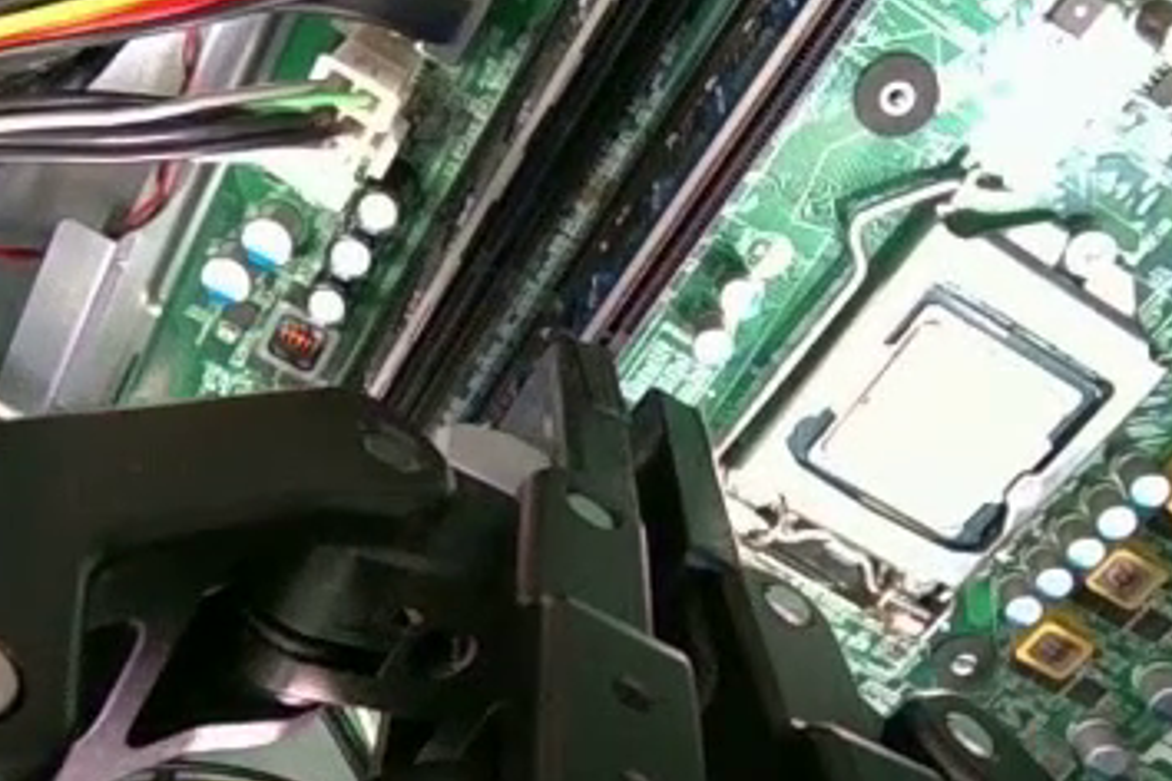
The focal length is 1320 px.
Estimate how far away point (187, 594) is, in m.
0.099
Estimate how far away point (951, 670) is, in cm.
24.3
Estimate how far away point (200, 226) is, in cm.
21.5
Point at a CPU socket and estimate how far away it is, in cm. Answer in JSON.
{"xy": [951, 398], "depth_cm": 20.8}
